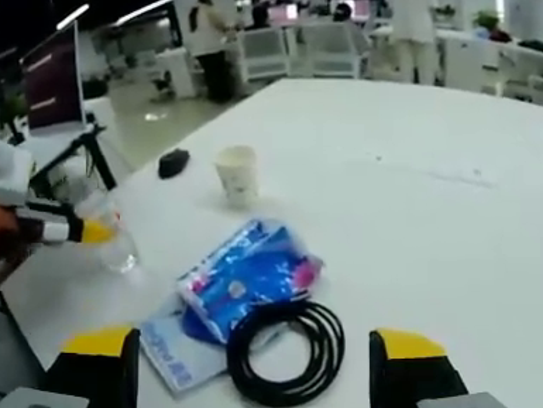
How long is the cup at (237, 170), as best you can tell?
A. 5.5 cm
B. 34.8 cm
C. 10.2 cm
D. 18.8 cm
C
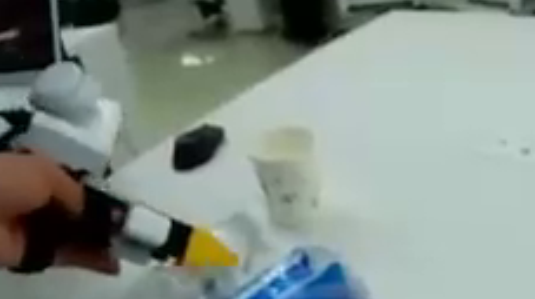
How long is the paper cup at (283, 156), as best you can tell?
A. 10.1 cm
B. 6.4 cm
A
